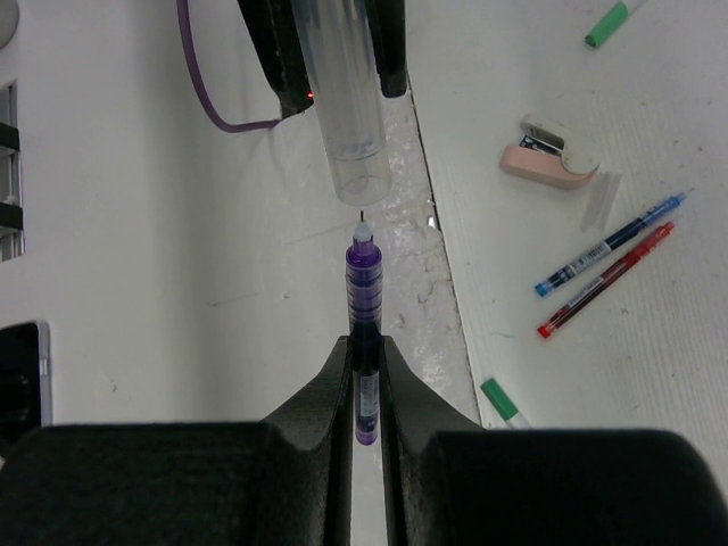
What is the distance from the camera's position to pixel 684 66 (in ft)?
1.025

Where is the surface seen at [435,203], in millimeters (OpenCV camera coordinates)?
(51, -63, 369)

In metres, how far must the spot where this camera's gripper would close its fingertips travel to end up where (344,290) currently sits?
0.236

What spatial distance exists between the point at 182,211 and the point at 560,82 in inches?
14.54

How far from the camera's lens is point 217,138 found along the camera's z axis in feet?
1.483

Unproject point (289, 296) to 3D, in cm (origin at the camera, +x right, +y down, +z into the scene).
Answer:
(-7.5, 1.5, 40.3)

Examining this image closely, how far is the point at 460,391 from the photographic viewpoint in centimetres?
34.1

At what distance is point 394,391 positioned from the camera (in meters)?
0.096

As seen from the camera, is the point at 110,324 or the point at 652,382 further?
the point at 110,324

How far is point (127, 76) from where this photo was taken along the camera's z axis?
0.509m

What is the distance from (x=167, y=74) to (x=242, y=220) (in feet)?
0.667

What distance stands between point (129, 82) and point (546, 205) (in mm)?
478

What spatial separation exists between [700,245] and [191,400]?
443 millimetres

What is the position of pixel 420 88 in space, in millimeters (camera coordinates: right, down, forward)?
(40, -164, 382)

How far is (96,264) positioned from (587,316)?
0.501 m

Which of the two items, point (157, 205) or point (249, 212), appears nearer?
point (249, 212)

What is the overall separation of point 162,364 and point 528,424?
13.80 inches

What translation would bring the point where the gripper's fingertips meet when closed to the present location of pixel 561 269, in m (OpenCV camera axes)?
(0.139, -0.026, 0.177)

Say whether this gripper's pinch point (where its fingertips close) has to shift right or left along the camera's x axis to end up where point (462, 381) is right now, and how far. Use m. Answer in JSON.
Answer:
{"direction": "right", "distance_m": 0.070}

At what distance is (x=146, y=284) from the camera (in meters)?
0.468

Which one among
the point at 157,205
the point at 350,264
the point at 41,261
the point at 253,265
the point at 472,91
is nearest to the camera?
the point at 350,264

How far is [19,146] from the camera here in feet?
1.869

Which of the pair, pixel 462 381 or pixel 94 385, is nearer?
pixel 462 381

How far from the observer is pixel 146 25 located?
50.7 cm

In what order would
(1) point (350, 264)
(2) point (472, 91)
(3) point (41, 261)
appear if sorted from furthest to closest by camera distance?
(3) point (41, 261), (2) point (472, 91), (1) point (350, 264)

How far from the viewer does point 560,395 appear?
1.048ft

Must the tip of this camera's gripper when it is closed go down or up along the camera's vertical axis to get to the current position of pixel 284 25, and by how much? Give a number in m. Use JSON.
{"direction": "up", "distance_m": 0.055}
